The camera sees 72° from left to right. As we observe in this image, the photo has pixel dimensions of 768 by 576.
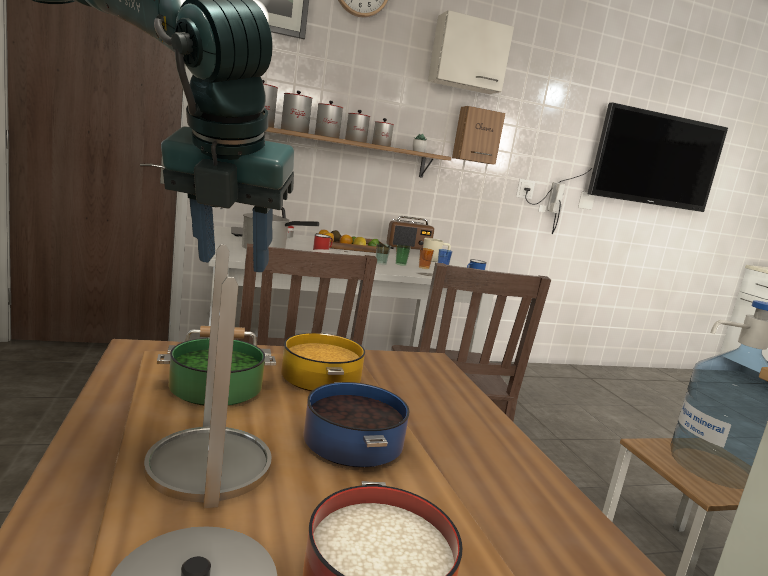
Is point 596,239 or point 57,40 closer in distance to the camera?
point 57,40

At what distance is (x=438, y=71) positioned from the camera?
290.6 cm

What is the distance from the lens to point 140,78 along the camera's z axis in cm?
268.1

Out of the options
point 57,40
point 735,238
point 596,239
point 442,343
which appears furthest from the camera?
point 735,238

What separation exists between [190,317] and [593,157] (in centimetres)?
271.9

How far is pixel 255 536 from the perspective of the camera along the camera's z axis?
1.598ft

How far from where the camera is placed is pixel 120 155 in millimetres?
2748

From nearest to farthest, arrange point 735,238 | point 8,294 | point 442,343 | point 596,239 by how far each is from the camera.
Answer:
point 442,343 < point 8,294 < point 596,239 < point 735,238

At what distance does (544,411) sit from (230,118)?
2867mm

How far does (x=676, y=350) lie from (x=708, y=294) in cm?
48.6

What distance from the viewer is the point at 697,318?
4.08 meters

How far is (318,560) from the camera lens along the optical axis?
0.41 meters

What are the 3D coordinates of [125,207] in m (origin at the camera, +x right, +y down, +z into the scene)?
(-1.373, -0.428, 2.818)

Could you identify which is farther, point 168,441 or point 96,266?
point 96,266

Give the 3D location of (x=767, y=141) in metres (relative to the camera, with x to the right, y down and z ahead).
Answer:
(2.759, -1.054, 3.816)

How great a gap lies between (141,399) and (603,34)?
11.510ft

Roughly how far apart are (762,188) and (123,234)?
14.275ft

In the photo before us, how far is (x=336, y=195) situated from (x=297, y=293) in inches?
60.03

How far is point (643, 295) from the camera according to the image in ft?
12.73

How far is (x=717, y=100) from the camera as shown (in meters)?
3.61

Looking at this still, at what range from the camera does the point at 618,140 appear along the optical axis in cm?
339.8

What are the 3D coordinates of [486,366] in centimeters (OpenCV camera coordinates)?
(36.7, 28.1, 190.1)
